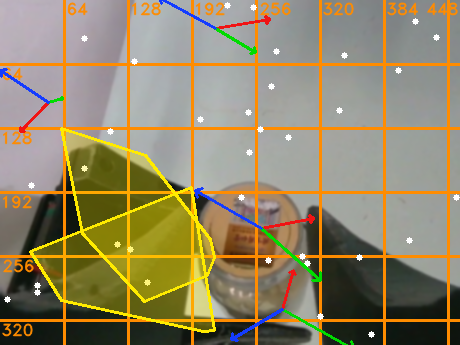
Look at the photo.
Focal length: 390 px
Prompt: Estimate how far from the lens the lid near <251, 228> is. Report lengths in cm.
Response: 14.4

